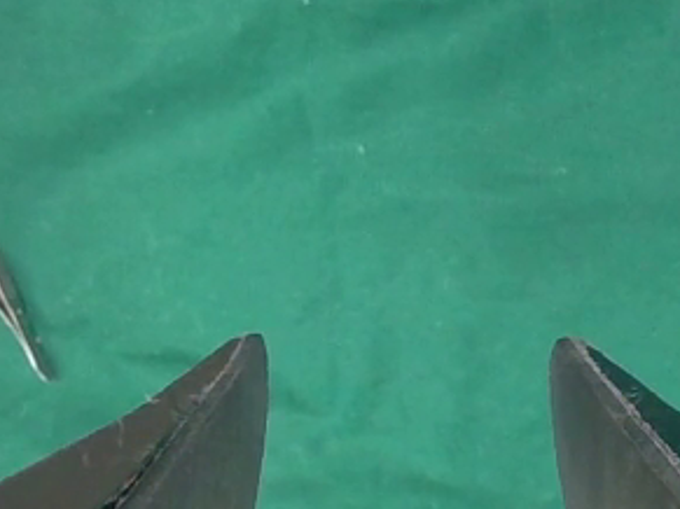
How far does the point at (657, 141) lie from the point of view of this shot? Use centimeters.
23.7

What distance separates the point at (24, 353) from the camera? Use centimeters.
39.2

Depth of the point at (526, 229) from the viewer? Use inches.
10.5

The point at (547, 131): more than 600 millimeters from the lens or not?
no

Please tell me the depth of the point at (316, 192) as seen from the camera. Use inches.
11.4

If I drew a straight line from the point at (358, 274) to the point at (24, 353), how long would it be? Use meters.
0.168

